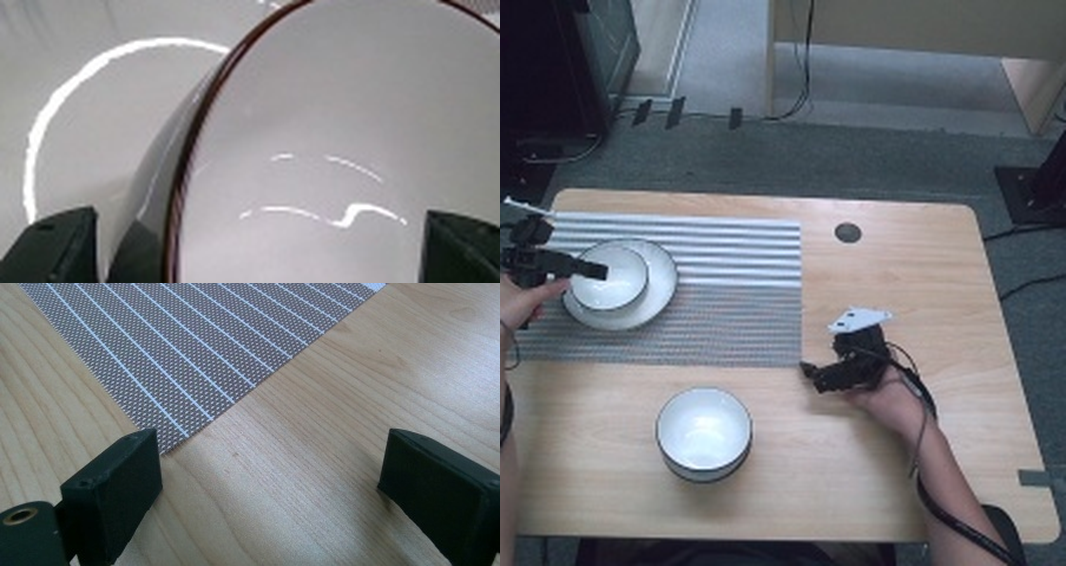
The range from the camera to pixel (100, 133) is fifteen centimetres.
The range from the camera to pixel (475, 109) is fifteen centimetres.
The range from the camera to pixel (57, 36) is fifteen centimetres.
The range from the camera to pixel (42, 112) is fifteen centimetres.
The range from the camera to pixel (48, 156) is fourteen centimetres.
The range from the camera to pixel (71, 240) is nine centimetres.
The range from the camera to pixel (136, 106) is sixteen centimetres.
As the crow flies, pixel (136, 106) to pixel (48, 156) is three centimetres.
